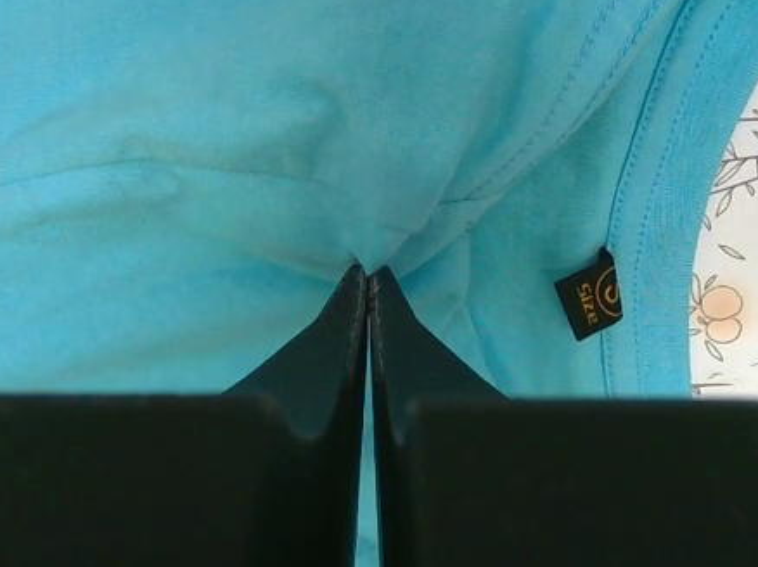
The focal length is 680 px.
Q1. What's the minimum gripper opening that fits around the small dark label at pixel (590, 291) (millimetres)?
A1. The span of the small dark label at pixel (590, 291) from edge to edge is 14 millimetres.

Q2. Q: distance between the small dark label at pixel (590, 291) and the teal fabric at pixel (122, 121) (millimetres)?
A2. Going straight from the small dark label at pixel (590, 291) to the teal fabric at pixel (122, 121) covers 117 millimetres.

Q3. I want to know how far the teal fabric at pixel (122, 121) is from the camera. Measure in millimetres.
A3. The teal fabric at pixel (122, 121) lies at roughly 155 millimetres from the camera.

